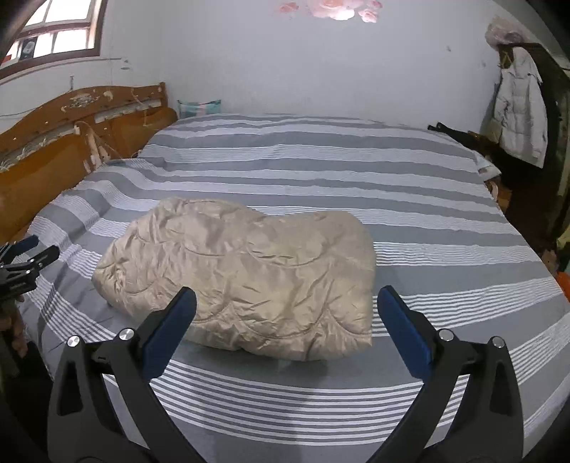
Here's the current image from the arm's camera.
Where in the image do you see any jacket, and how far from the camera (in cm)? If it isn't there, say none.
242,274, 25.9 centimetres
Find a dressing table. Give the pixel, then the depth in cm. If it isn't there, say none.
none
